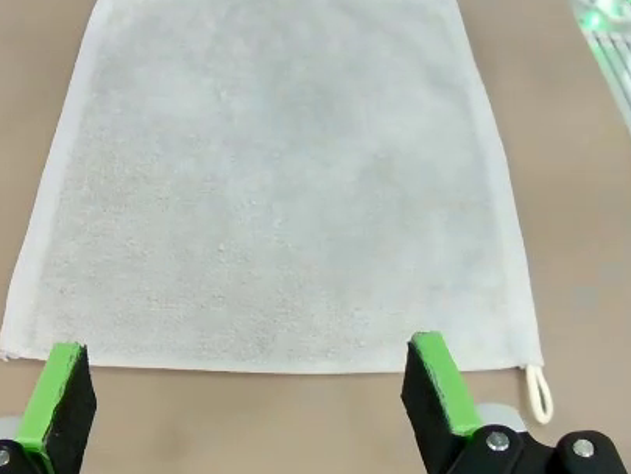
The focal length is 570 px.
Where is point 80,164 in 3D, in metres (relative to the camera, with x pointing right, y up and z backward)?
(-0.168, 0.051, -0.378)

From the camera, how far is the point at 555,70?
0.48 m

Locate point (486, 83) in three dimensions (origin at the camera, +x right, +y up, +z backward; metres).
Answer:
(0.149, 0.128, -0.457)

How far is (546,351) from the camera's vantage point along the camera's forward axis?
347 millimetres

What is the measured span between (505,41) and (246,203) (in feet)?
0.97

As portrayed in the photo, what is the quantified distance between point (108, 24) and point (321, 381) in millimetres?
352

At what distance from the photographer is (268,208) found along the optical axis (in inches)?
14.80

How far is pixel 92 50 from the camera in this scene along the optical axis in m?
0.43

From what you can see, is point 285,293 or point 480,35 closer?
point 285,293

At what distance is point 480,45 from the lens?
48.0cm

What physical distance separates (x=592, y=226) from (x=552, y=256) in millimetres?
50

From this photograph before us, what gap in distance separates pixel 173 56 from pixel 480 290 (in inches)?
11.73

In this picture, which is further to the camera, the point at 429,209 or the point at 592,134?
the point at 592,134

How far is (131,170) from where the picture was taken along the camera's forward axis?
14.94 inches

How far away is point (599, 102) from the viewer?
1.523 ft

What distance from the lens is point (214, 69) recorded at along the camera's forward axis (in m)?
0.43

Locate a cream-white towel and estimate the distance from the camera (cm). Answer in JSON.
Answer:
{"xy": [265, 172], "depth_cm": 39.0}

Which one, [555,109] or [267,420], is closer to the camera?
[267,420]
